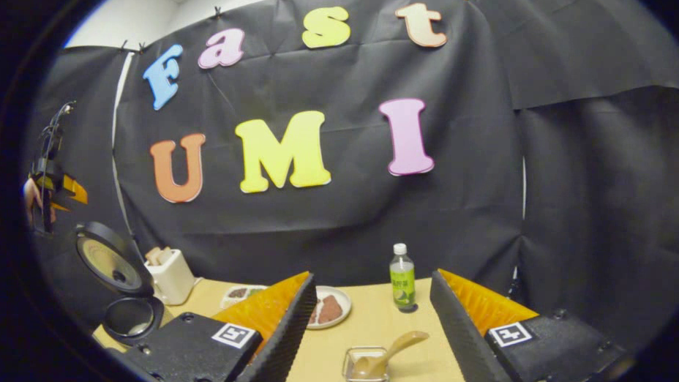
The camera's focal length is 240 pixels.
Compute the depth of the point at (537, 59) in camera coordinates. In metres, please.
Roughly 0.482 m.
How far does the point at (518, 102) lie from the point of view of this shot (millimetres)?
Roughly 655 mm.
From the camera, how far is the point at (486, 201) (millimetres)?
Roughly 765 mm.
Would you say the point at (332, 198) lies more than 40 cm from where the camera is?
Yes.
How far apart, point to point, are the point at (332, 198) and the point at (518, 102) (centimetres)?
Roughly 85.6 cm.
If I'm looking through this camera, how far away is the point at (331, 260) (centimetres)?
Roughly 86.8 cm.
